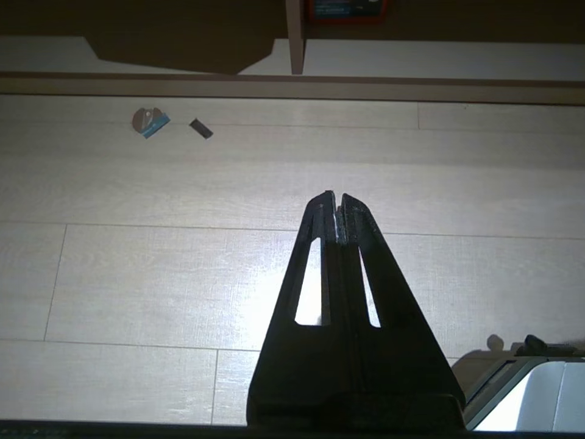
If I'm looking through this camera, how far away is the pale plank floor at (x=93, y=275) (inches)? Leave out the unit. 25.5
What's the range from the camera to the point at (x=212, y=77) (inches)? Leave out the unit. 25.8
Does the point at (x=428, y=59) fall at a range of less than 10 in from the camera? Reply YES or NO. NO
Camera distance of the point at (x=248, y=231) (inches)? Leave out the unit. 25.7
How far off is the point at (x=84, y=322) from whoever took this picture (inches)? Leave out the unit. 24.7
